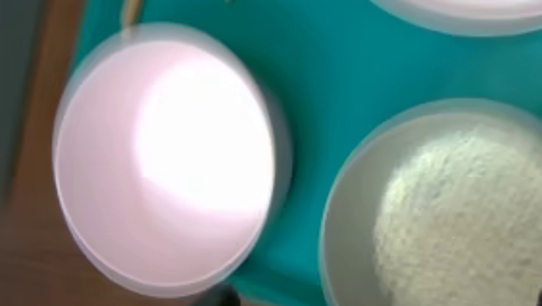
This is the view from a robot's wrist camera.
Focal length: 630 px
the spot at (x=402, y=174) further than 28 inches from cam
no

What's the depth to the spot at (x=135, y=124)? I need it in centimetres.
Roughly 33.7 centimetres.

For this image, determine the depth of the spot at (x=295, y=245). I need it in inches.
I'd say 13.0 inches.

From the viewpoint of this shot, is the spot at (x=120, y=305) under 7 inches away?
no

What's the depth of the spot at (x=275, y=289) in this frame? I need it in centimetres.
It's about 32.6 centimetres away.

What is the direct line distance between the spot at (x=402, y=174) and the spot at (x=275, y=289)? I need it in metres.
Just about 0.090 metres.

